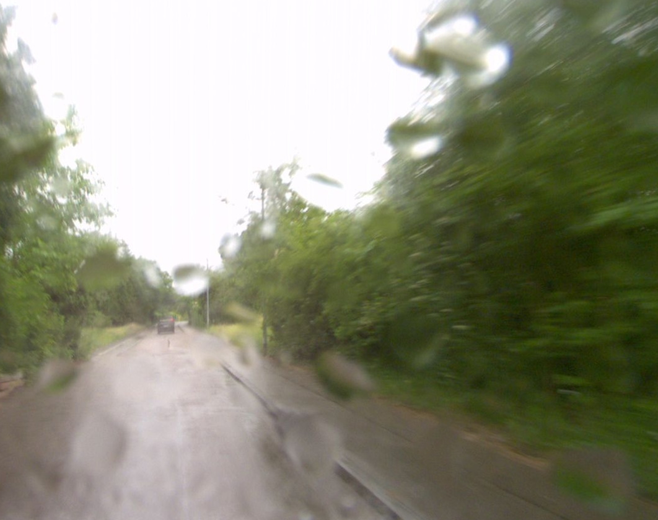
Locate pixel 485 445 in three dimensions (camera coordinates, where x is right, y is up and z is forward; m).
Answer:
(1.51, -1.90, 6.71)

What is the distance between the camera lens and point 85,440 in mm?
6960

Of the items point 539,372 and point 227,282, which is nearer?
point 539,372

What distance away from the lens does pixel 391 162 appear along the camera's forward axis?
28.5 feet

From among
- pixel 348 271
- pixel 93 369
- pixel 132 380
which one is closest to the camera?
pixel 348 271

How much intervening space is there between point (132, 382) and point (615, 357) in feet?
33.2

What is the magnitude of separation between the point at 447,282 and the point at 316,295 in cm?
611

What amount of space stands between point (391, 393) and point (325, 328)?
4479mm

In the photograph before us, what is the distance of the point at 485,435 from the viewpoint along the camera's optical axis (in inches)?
280

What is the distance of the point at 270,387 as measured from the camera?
11.7 meters

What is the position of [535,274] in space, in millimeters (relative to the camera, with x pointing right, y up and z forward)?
(1982, -184, 7008)

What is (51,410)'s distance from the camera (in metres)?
9.15

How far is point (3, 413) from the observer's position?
8.81 metres

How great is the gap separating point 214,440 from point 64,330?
509 inches

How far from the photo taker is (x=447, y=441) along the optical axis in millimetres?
6840

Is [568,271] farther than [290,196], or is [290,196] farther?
[290,196]

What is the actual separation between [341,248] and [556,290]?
4.58 m

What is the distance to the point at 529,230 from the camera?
664 centimetres

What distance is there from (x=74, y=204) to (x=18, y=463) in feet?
33.7

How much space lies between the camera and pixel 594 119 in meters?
5.50

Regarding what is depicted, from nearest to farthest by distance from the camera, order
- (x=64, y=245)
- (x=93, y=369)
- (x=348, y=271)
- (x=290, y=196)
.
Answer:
(x=348, y=271) < (x=64, y=245) < (x=93, y=369) < (x=290, y=196)

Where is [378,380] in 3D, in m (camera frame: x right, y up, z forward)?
(0.74, -2.07, 10.82)

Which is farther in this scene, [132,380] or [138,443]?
[132,380]
